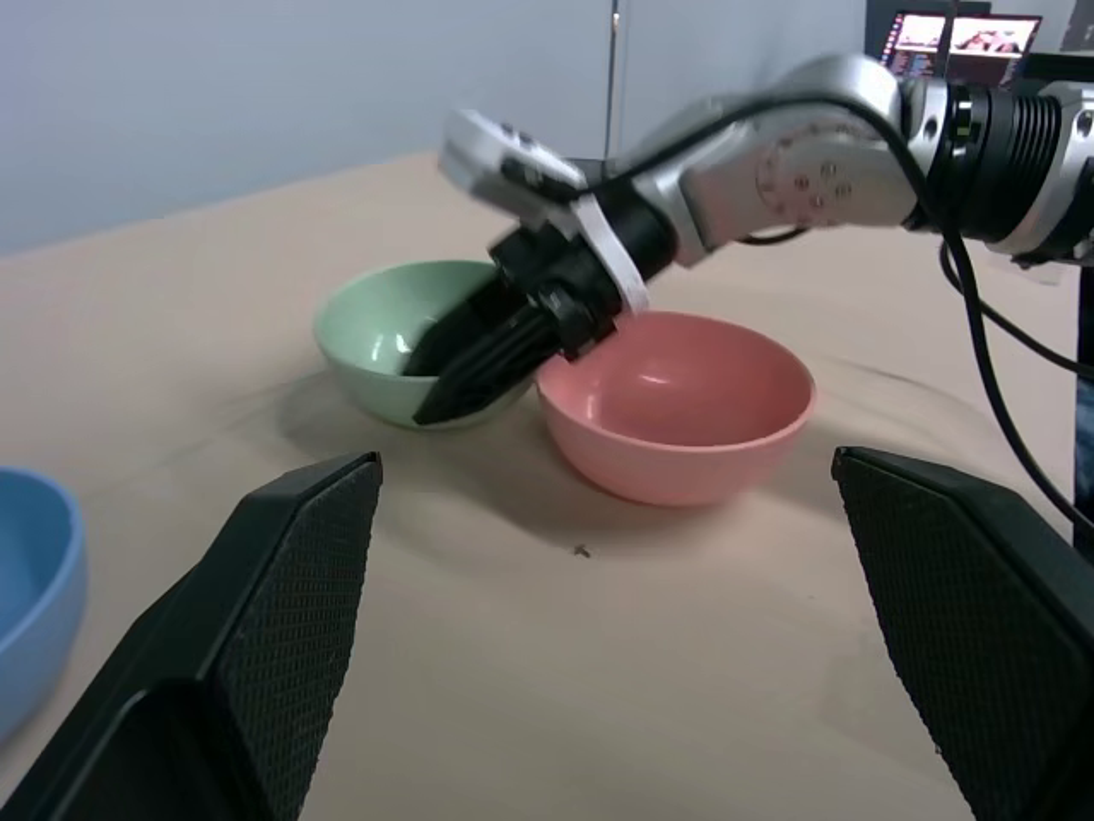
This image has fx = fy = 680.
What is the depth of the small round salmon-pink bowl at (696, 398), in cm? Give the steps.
True size ≈ 12.1 cm
Opposite edges: (573, 466), (786, 349)
Size in pixels = √((786 − 573)² + (466 − 349)²) = 243 px
Depth = focal length × true size / size in pixels = 680 × 12.1 / 243 = 33.9 cm
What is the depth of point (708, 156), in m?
0.290
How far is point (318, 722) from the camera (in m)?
0.075
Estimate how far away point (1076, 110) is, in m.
0.255
